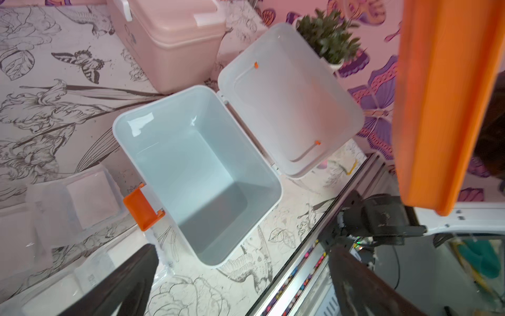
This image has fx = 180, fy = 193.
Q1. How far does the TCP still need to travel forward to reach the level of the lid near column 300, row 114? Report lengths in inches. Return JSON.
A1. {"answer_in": 9.8}

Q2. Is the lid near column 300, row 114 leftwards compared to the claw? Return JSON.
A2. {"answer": false}

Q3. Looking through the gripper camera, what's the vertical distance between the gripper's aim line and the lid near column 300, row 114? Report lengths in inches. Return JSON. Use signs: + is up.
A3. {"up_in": 0.2}

